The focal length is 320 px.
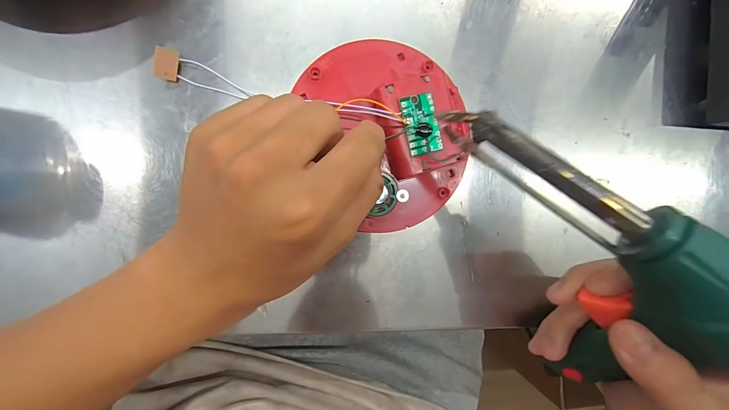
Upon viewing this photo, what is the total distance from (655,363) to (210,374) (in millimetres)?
324

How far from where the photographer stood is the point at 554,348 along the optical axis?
194 mm

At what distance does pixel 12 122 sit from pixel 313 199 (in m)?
0.281

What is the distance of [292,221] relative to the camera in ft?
0.396

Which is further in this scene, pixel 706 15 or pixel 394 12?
pixel 706 15

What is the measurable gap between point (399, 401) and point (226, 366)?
0.183 meters

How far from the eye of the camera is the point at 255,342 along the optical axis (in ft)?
1.062

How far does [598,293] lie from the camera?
171mm

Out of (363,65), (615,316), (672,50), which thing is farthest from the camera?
(672,50)

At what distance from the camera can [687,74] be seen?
26.0 cm

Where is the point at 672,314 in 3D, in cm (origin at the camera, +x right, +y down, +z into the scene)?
(13.3, 4.7, 13.7)

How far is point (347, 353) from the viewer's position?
0.325m

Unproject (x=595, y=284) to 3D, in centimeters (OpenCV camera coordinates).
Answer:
(12.6, 4.3, 17.2)

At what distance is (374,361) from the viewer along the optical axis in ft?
1.096

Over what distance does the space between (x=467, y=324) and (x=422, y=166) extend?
0.619ft

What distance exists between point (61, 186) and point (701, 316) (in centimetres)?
46.4

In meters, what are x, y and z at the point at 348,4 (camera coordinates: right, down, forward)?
(-0.011, -0.131, 0.208)

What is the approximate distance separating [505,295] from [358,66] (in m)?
0.232

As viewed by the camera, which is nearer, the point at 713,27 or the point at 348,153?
the point at 348,153

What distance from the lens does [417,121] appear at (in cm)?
19.3

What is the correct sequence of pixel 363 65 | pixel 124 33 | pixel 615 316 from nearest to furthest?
pixel 615 316, pixel 363 65, pixel 124 33

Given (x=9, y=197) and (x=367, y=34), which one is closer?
(x=367, y=34)

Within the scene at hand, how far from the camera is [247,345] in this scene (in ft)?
1.043
